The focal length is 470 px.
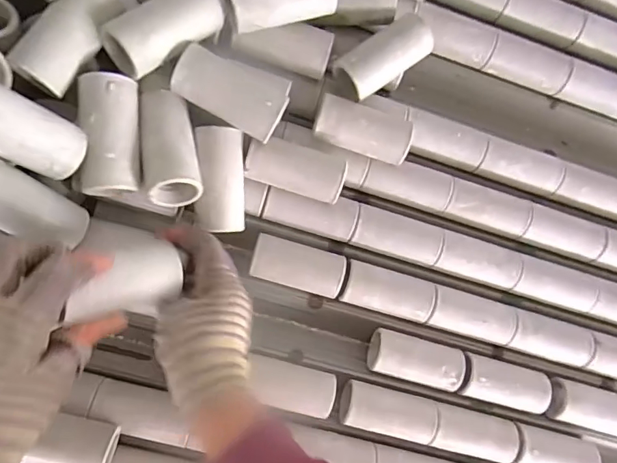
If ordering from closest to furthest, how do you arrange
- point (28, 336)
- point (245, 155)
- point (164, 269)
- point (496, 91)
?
1. point (28, 336)
2. point (164, 269)
3. point (245, 155)
4. point (496, 91)

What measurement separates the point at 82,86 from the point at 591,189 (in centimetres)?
45.2

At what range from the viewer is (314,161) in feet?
1.30

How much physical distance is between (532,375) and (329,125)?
303 millimetres

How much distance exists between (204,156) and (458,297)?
0.844 feet

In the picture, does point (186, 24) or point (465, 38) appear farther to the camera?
point (465, 38)

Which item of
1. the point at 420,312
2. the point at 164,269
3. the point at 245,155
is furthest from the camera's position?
the point at 420,312

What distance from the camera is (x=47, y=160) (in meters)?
0.31

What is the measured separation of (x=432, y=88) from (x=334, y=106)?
147mm

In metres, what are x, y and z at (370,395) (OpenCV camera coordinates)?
(0.056, 0.149, 0.426)

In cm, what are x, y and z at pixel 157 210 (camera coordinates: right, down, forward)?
(-11.8, -1.7, 37.2)

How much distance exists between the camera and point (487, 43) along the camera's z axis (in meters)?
0.45

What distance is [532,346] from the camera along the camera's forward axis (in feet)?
1.44

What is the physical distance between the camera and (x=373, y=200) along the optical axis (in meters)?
0.45

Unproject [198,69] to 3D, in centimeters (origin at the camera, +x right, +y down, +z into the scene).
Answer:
(-8.0, -11.8, 34.5)

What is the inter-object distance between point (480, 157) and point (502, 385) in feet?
0.69

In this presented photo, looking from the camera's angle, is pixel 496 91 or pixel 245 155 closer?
pixel 245 155

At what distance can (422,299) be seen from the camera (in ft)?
1.41

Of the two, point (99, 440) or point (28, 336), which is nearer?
point (28, 336)

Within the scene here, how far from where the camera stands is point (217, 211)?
37.9cm

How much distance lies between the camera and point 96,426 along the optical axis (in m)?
0.37

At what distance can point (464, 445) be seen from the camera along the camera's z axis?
42.3cm

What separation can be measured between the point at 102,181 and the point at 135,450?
0.744ft
